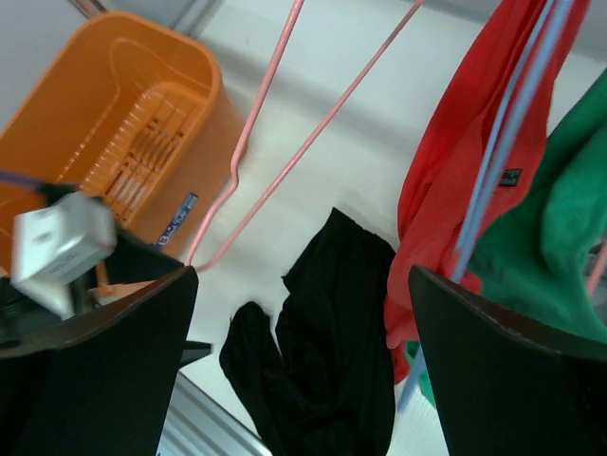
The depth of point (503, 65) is 306 mm.
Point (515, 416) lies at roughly 76 mm from the camera.
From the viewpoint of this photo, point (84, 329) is 85 mm away.
